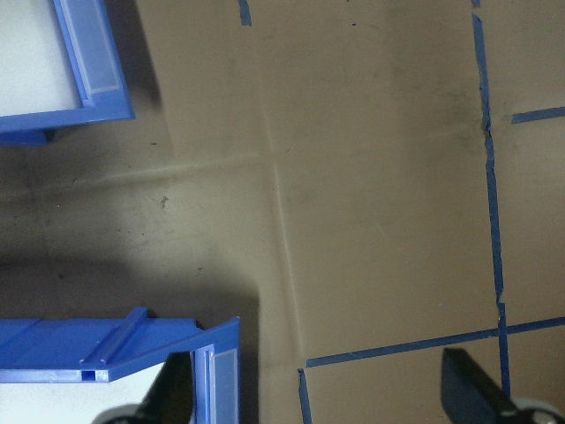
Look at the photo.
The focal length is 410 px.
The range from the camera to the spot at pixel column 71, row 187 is four hundred twenty-seven millimetres.
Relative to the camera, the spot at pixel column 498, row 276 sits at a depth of four hundred sixty millimetres.
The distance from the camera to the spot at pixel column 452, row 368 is one hundred thirty-five millimetres.
